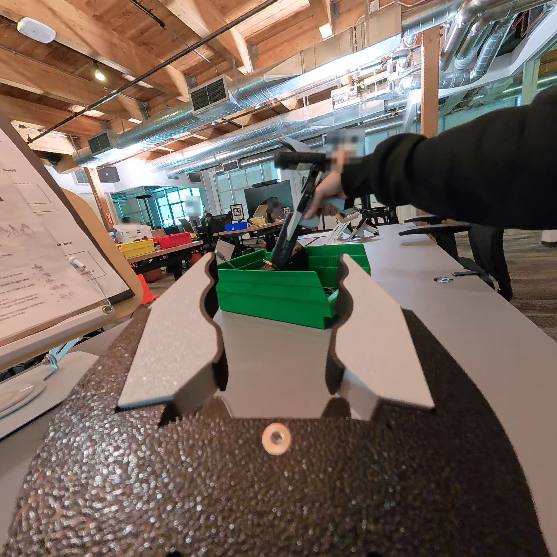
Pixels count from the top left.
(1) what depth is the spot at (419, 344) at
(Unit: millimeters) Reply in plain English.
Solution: The z-distance from the camera to the spot at (419, 344) is 76 mm.
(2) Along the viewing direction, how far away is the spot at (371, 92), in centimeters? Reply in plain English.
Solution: The camera is separated from the spot at (371, 92) by 457.8 cm.
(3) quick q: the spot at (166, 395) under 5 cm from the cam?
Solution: Nope
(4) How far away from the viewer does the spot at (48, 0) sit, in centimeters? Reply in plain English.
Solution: Looking through the camera, the spot at (48, 0) is about 238.8 cm away.
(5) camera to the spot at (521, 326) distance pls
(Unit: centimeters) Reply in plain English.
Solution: The estimated depth of the spot at (521, 326) from the camera is 30.6 cm.
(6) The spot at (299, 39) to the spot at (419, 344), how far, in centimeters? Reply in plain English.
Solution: As the crow flies, the spot at (299, 39) to the spot at (419, 344) is 483.2 cm.
